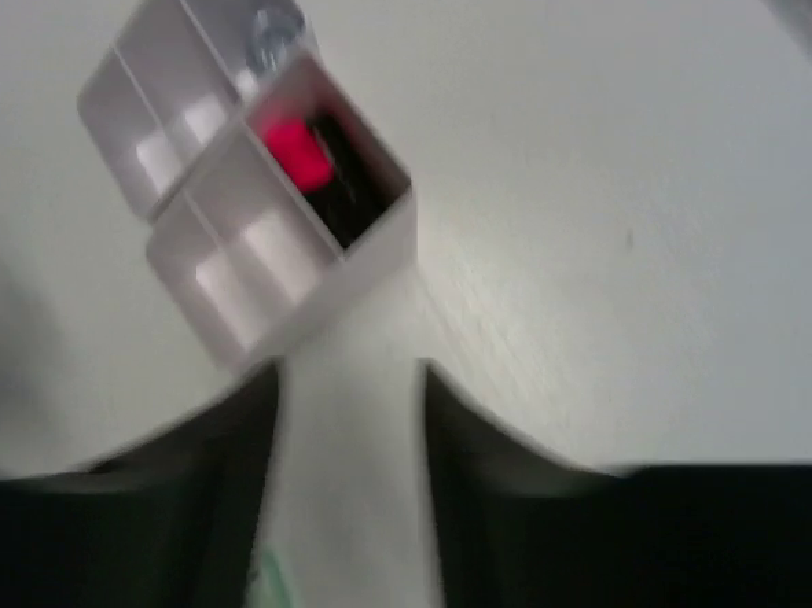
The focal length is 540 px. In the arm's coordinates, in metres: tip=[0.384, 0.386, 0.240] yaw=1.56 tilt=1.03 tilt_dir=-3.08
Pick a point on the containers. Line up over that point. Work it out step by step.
Containers: pixel (209, 265)
Spot straight below the gripper: (401, 376)
Gap right in the image ≈ -0.138 m
Gap up in the image ≈ 0.079 m
Image right, in the arm's axes = (cos(yaw), sin(yaw)) = (cos(1.56), sin(1.56)) = (0.011, 1.000)
Image up, in the arm's axes = (-sin(yaw), cos(yaw)) = (-1.000, 0.011)
Move = gap right * image right + gap up * image up = -0.138 * (0.011, 1.000) + 0.079 * (-1.000, 0.011) = (-0.081, -0.137) m
Target = tip + move = (0.384, 0.386) + (-0.081, -0.137) = (0.303, 0.249) m
Distance to move = sqrt((-0.081)^2 + (-0.137)^2) = 0.159 m
Already lined up (within 0.02 m)? 0.159 >= 0.02, so no
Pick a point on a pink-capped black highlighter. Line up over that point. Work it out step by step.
Pink-capped black highlighter: pixel (301, 157)
Spot straight below the gripper: (401, 376)
Gap right in the image ≈ -0.049 m
Gap up in the image ≈ 0.118 m
Image right, in the arm's axes = (cos(yaw), sin(yaw)) = (cos(1.56), sin(1.56)) = (0.011, 1.000)
Image up, in the arm's axes = (-sin(yaw), cos(yaw)) = (-1.000, 0.011)
Move = gap right * image right + gap up * image up = -0.049 * (0.011, 1.000) + 0.118 * (-1.000, 0.011) = (-0.119, -0.048) m
Target = tip + move = (0.384, 0.386) + (-0.119, -0.048) = (0.265, 0.338) m
Distance to move = sqrt((-0.119)^2 + (-0.048)^2) = 0.128 m
Already lined up (within 0.02 m)? 0.128 >= 0.02, so no
